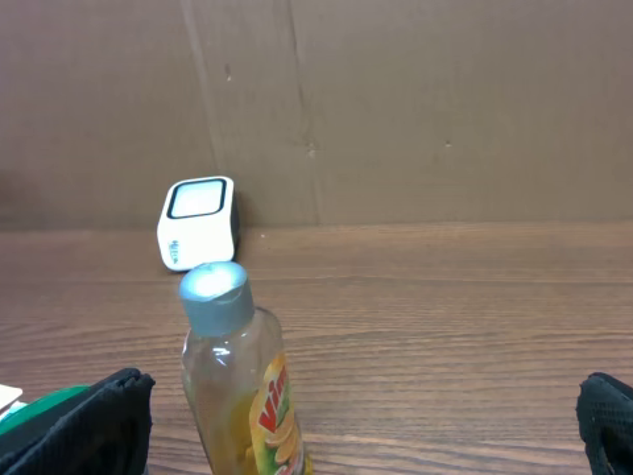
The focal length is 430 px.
Input: What's the approach distance from the fingertips to the bottle near (241, 383)?
A) 0.049 m
B) 0.084 m
Output: B
Input: right of the claw: the bottle near (241, 383)?
A) No
B) Yes
Output: A
